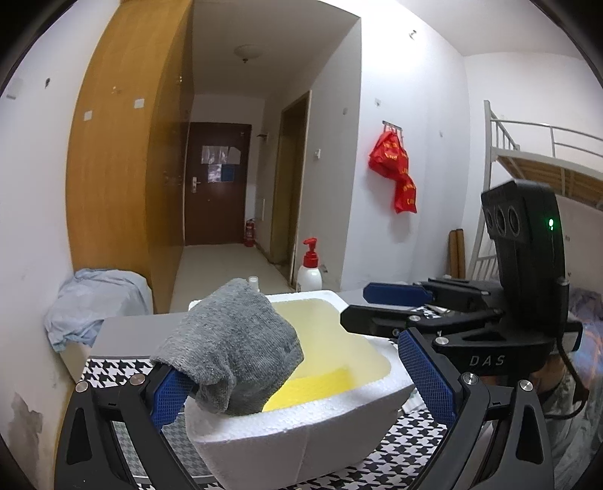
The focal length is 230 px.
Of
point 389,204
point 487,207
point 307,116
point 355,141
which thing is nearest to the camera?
point 487,207

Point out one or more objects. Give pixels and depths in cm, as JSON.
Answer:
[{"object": "grey knitted cloth", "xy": [234, 343], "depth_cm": 10.7}]

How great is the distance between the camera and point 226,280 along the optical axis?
2451 mm

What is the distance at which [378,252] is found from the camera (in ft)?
5.595

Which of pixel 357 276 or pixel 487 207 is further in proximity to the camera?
pixel 357 276

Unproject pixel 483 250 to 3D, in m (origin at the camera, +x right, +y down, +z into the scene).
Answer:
(1.902, -0.127, 1.911)

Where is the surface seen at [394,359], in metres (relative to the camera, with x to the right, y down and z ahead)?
(0.079, 0.084, 0.178)

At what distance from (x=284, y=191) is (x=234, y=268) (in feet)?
3.753

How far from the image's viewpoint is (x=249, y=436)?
0.103 m

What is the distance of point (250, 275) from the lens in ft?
8.719

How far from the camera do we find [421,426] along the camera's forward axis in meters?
0.245

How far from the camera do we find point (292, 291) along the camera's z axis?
2.367 meters

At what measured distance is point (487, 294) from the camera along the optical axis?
0.140m

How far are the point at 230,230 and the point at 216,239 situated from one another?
27.0 centimetres

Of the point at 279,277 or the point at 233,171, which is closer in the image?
the point at 279,277

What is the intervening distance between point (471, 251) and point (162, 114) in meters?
3.099

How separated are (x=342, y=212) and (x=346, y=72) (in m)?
1.134

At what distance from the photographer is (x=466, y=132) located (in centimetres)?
177.8
